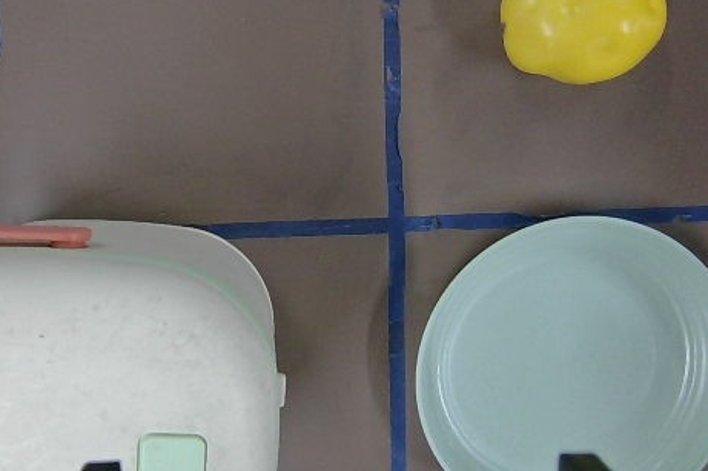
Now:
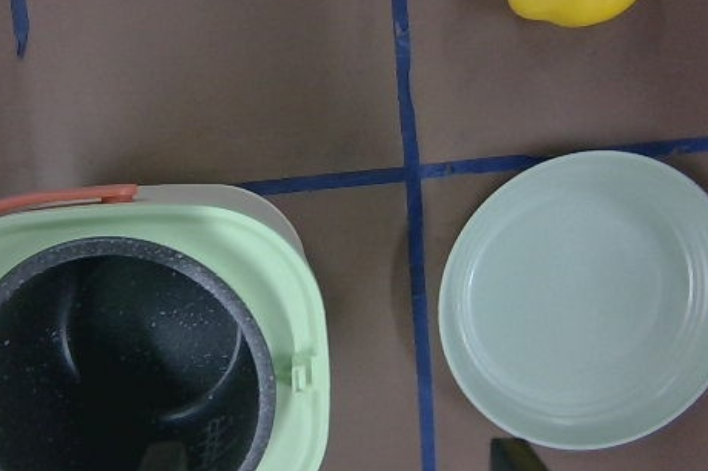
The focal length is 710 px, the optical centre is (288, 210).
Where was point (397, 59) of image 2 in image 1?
[386, 104]
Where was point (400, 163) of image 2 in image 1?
[384, 214]
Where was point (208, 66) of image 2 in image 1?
[187, 100]
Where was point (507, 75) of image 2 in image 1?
[502, 129]
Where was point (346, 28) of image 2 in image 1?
[335, 69]
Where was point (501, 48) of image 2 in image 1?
[497, 100]
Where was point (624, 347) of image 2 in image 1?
[611, 424]
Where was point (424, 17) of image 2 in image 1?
[418, 63]
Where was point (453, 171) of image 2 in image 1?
[440, 225]
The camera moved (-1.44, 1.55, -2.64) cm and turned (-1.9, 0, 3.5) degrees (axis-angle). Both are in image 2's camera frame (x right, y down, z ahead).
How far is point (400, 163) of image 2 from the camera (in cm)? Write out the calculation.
Same point in image 1: (384, 214)
Lens distortion: small
With the camera's turn undone = (384, 214) rotated by (1.9, 0, -3.5) degrees = (383, 185)
Disparity in y = 185 − 163 = 22 px
Pixels from centre = 185 − 210 = -25 px
Depth = (focal length × move down − pixels from centre × move ahead) ÷ disparity = (710 × 1.55 − (-25) × (-2.64)) ÷ 22 = (1100.5 − 66) ÷ 22 = 1034.5 ÷ 22 = 47.0 cm
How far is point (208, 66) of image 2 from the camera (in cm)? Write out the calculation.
Same point in image 1: (187, 100)
Lens distortion: small
With the camera's turn undone = (187, 100) rotated by (1.9, 0, -3.5) degrees = (179, 82)
Disparity in x = 179 − 208 = -29 px
Pixels from centre = 179 − 288 = -109 px
Depth = (focal length × move right − pixels from centre × move ahead) ÷ disparity = (710 × (-1.44) − (-109) × (-2.64)) ÷ (-29) = (-1022.4 − 287.76) ÷ (-29) = -1310.16 ÷ (-29) = 45.2 cm
